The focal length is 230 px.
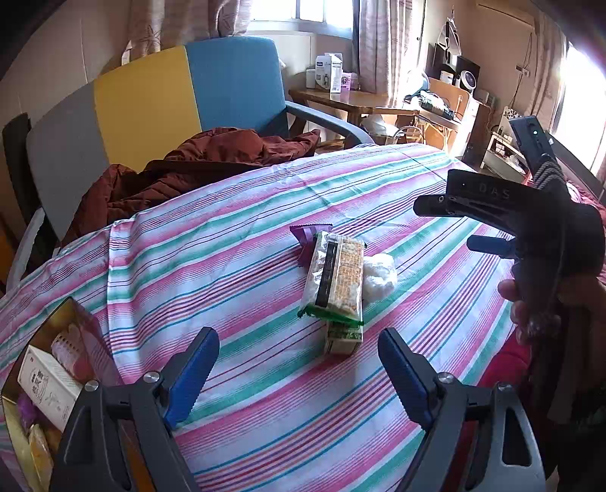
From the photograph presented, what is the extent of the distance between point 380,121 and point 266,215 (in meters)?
0.976

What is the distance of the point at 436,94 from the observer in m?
1.350

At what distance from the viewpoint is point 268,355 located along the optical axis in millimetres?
207

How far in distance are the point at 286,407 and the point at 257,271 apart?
0.510 feet

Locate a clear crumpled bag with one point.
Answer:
[378, 278]

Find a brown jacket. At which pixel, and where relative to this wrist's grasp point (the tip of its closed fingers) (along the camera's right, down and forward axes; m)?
[197, 166], offset (-0.217, -0.247, 0.308)

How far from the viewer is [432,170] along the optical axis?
1.566 feet

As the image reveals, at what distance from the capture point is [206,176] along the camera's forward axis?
44.9 cm

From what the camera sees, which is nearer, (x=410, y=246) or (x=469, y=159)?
(x=410, y=246)

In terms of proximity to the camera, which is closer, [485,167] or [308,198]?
[308,198]

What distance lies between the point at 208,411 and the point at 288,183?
0.361 meters

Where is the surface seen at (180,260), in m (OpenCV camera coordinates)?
(-0.153, -0.006, 0.276)

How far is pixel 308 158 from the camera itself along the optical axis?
0.465 meters

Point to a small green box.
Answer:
(341, 337)

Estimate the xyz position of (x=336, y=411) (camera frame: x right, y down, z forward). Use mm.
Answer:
(33, 128, 173)

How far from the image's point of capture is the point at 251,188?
1.249 feet

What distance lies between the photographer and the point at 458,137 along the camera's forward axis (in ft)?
4.914

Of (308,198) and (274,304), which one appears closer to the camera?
(274,304)

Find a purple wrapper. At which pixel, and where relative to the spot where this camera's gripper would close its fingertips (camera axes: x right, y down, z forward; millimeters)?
(306,236), offset (11, -67, 137)

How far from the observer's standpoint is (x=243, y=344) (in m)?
0.213

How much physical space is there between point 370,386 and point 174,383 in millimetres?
175

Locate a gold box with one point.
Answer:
[45,378]

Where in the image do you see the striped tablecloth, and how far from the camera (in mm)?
[235, 272], 269 mm
